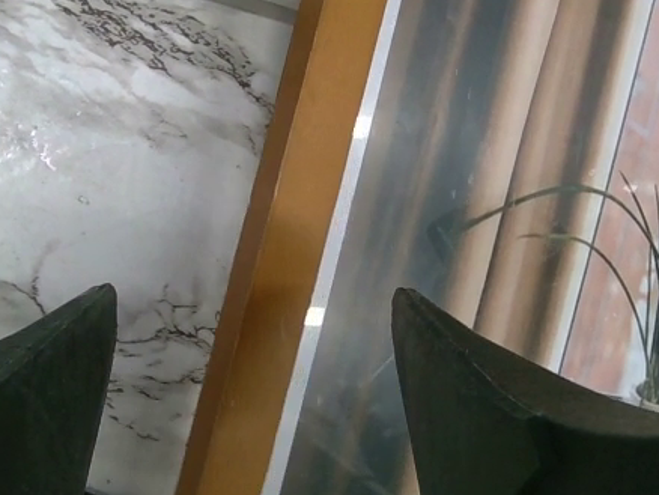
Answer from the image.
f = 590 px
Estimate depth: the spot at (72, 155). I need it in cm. 18.0 cm
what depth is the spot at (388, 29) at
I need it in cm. 19.3 cm
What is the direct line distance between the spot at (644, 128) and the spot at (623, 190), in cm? 2.8 cm
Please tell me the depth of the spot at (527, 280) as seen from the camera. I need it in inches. 9.4 in
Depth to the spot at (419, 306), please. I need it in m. 0.131 m
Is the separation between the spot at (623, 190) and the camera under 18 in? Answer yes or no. yes
